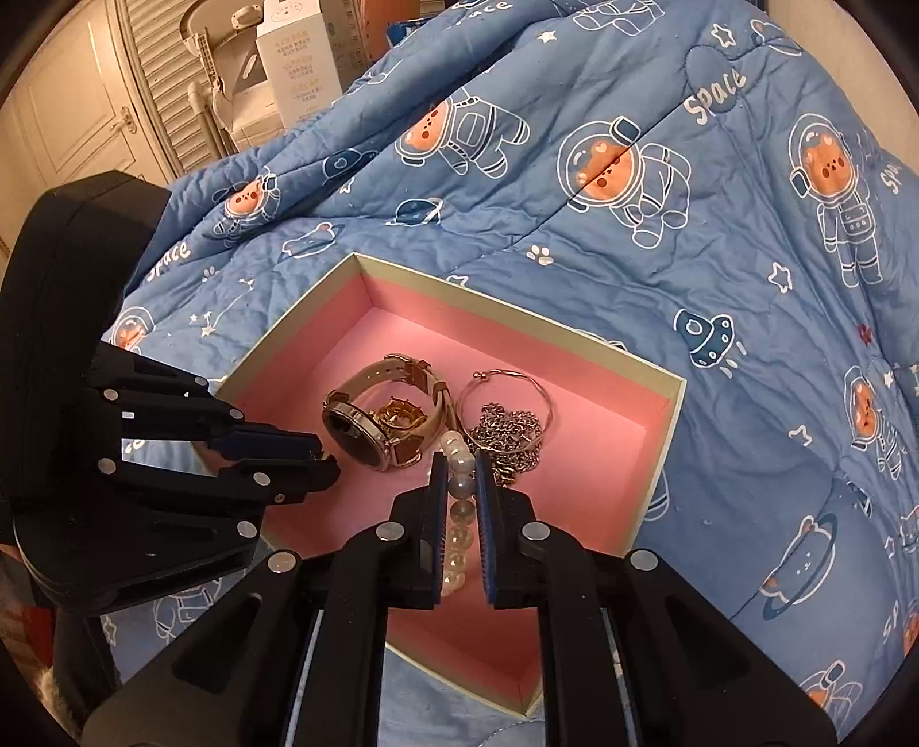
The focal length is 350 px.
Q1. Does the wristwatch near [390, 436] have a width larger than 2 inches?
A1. yes

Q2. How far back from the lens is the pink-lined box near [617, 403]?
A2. roughly 17.1 centimeters

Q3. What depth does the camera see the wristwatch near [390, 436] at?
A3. roughly 15.8 centimeters

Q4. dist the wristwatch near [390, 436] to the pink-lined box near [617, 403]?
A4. roughly 11.6 centimeters

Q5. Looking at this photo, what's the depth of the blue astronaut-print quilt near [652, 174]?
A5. roughly 19.4 centimeters

